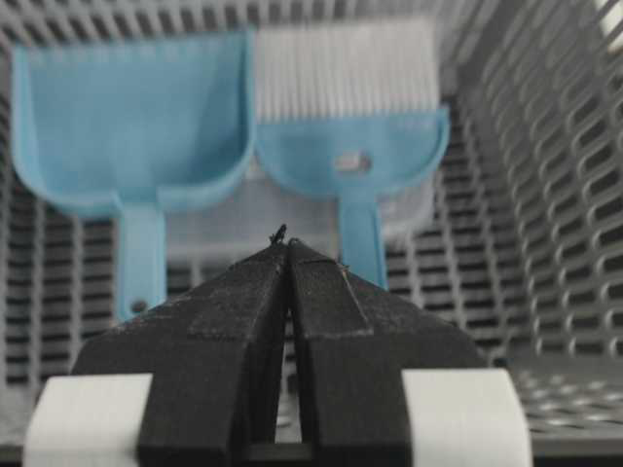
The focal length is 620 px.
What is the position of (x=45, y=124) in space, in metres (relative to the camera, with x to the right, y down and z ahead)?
(-0.165, -0.068, 0.400)

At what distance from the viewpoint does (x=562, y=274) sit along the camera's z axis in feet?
1.30

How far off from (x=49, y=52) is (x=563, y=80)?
0.34m

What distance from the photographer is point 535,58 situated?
0.43 meters

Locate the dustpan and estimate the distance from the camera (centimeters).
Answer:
(131, 126), 40.3 centimeters

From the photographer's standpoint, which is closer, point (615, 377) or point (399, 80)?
point (615, 377)

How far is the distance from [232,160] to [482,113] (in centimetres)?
21.7

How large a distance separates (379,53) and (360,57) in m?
0.01

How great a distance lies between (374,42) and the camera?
0.43 m

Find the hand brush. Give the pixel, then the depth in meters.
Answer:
[355,156], 0.395 meters

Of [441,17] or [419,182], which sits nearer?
[419,182]

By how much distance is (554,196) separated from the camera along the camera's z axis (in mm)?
408

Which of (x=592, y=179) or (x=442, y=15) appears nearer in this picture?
(x=592, y=179)

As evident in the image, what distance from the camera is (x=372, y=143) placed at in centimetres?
39.8

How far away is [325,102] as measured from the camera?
41.2 centimetres

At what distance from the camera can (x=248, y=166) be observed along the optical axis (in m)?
0.40

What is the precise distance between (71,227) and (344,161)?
0.21 meters

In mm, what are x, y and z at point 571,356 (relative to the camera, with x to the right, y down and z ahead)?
(169, 79, 383)

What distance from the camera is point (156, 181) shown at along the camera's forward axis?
389 mm
